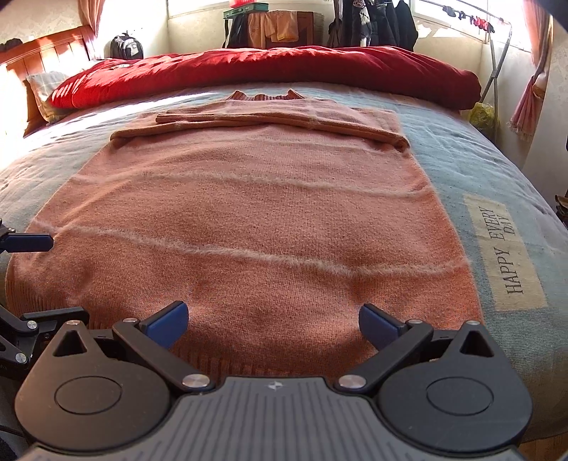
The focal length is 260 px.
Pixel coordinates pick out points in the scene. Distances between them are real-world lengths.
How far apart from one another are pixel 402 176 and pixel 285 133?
15.7cm

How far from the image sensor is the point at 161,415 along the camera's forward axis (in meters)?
0.044

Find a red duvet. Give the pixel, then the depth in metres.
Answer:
[277, 71], 0.676 metres

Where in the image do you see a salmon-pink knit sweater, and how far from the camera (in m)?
[249,220], 0.213 m

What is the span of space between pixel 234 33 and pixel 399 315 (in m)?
2.092

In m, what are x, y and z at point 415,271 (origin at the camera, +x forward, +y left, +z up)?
(0.174, -0.102, -0.020)

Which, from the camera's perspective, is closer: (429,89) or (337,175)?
(337,175)

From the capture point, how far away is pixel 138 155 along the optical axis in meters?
0.323

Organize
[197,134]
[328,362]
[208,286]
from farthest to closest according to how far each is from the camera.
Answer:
[197,134], [208,286], [328,362]

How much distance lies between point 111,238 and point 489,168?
52.8 centimetres

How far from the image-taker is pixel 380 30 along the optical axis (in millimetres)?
1282

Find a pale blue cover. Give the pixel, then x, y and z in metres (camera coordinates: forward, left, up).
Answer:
[479,184], at (0.276, -0.278, 0.080)

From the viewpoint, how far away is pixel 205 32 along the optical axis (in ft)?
6.298

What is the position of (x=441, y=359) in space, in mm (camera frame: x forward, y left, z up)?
(60, -48, -34)

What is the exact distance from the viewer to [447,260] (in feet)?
0.581

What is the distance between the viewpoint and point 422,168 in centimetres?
29.3

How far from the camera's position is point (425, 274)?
0.172 m

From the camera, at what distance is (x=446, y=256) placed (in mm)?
180

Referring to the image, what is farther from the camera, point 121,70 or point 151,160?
point 121,70

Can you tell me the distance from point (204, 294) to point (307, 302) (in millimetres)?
67
